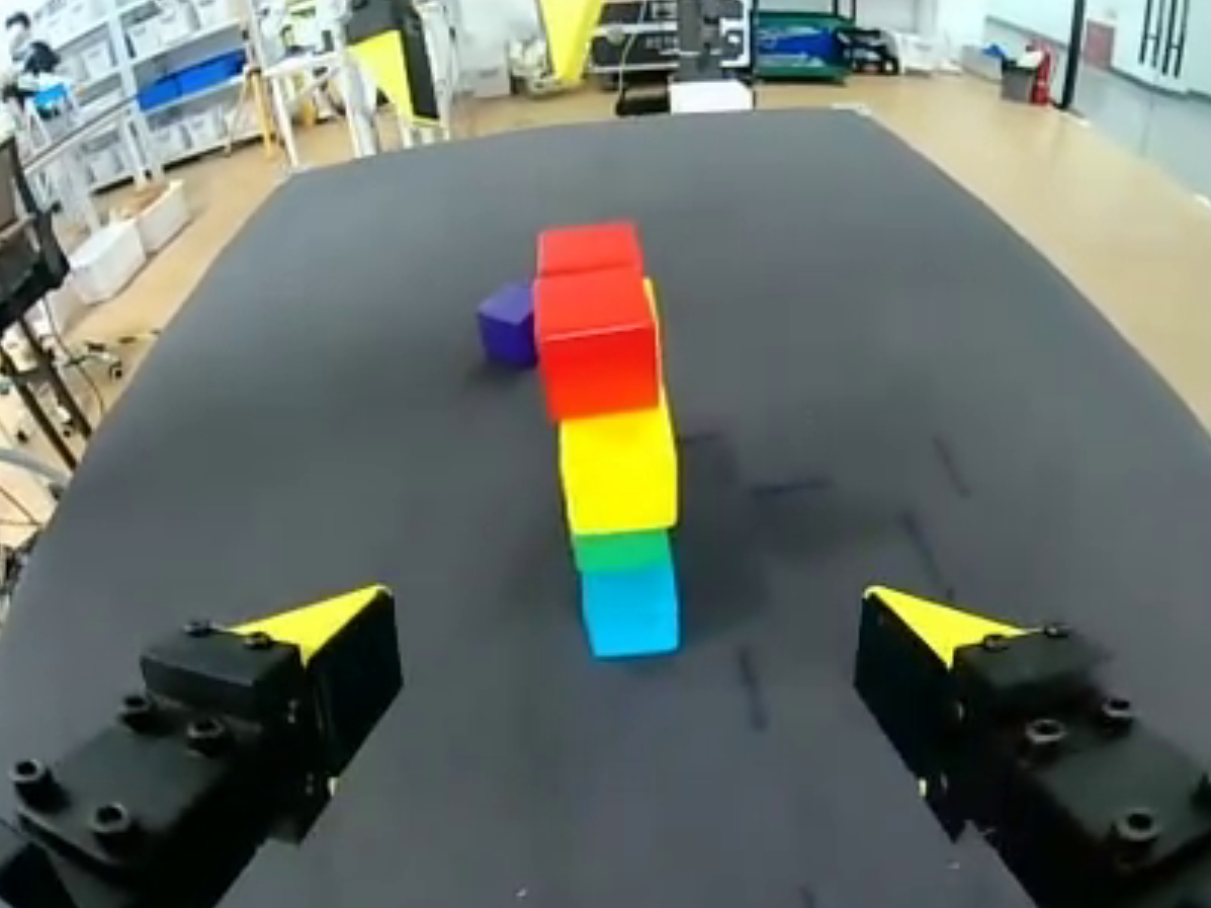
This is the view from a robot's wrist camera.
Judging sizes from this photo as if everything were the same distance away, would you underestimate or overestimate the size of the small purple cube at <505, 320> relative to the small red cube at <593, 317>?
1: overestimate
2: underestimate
2
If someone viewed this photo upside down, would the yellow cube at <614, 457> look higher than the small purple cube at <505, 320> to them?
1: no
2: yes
2
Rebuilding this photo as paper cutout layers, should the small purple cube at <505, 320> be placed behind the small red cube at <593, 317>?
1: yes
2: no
1
